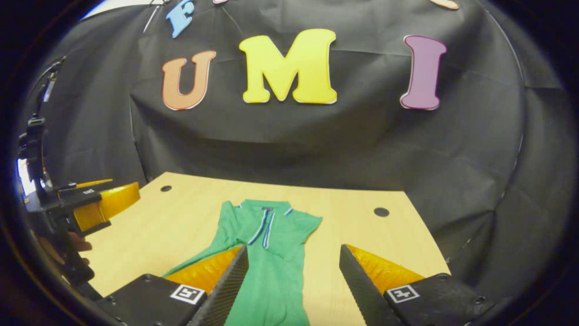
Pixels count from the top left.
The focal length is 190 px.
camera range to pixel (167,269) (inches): 12.1
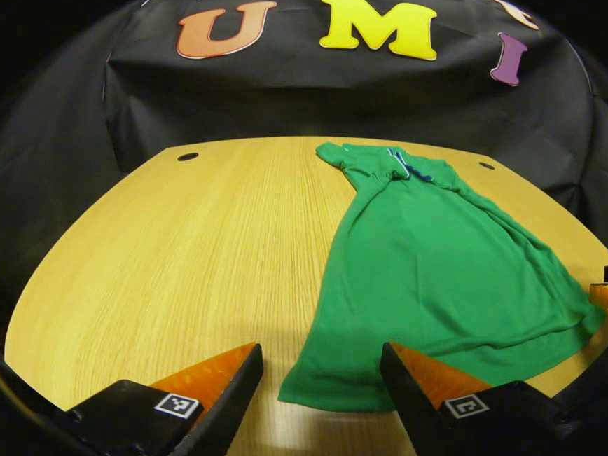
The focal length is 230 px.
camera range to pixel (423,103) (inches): 19.8
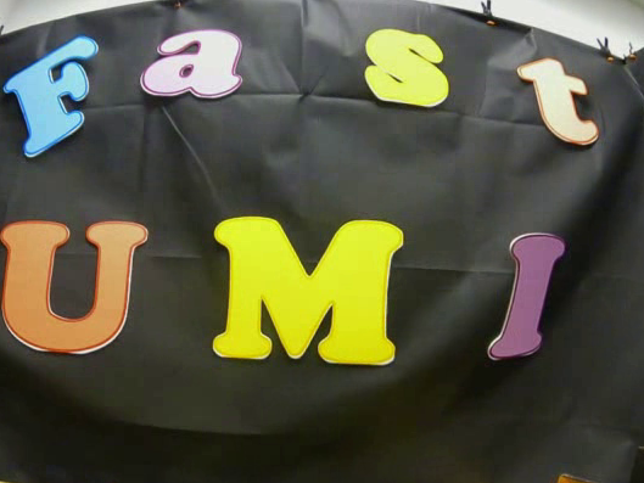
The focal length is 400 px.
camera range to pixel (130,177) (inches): 25.3
